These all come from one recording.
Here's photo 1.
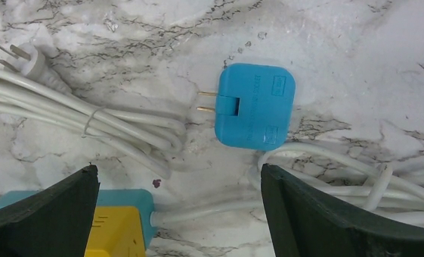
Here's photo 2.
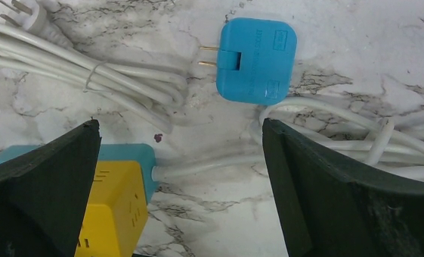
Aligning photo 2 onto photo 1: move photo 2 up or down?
down
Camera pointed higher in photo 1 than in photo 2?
yes
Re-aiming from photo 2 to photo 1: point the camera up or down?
up
